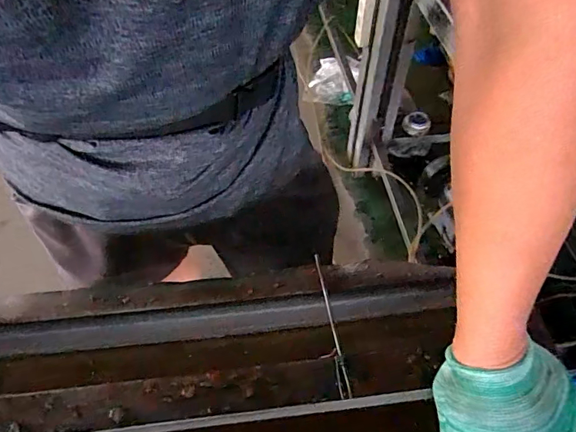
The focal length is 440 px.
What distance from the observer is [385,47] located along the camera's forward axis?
1.206 meters

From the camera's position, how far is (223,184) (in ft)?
1.564

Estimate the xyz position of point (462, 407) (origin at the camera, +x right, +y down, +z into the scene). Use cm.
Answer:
(13.2, 14.4, 33.7)

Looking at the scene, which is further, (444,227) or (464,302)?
(444,227)

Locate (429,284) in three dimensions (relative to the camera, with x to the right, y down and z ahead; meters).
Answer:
(0.150, 0.073, 0.470)

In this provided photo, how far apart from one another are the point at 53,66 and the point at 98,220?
247mm

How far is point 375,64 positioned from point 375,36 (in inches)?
3.10

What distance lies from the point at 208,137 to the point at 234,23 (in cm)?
14.2

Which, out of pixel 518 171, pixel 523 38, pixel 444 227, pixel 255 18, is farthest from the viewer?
pixel 444 227

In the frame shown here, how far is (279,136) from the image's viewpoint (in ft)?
1.753

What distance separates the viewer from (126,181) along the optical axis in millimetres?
413

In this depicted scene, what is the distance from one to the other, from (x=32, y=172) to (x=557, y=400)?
0.518 meters

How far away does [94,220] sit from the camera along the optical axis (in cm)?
48.6

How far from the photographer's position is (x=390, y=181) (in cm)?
135.2

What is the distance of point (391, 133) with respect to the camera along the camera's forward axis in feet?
4.770

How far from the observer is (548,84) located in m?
0.205

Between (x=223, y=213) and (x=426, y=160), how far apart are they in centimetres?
126.3

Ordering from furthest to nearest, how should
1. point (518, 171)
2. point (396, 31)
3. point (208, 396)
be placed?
point (396, 31), point (208, 396), point (518, 171)

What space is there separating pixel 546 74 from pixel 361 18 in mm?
1122

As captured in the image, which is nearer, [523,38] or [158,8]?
[523,38]

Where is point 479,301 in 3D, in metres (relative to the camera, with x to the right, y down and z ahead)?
(0.131, 0.058, 0.304)

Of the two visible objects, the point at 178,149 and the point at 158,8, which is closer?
the point at 158,8

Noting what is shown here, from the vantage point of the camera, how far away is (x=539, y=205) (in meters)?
0.247
